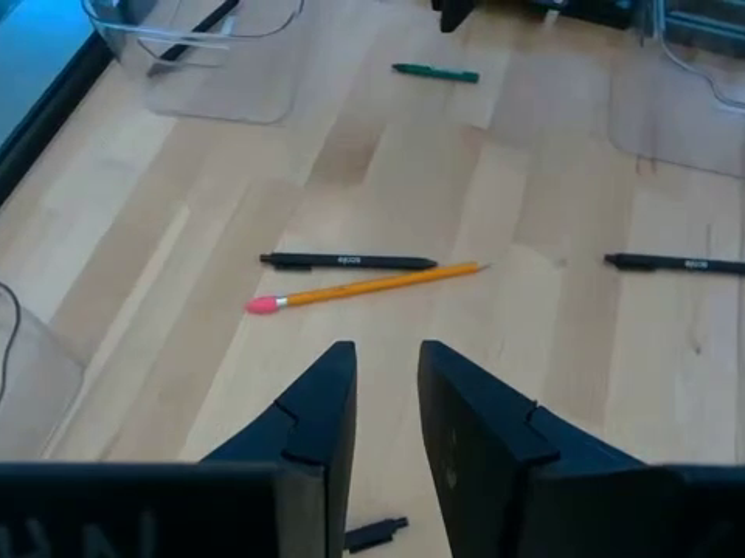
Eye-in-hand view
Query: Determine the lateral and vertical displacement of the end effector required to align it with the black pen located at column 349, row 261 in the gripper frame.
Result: Move the gripper 4 mm left and 68 mm down.
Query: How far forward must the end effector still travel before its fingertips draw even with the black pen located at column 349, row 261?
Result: It's 298 mm.
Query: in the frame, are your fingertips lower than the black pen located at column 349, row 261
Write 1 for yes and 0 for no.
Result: 1.
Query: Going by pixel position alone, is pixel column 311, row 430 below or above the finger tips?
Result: In the image, pixel column 311, row 430 is below the finger tips.
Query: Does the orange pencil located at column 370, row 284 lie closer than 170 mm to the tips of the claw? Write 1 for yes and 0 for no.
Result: 0
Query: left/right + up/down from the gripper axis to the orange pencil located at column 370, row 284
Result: You'd move 12 mm right and 84 mm down.
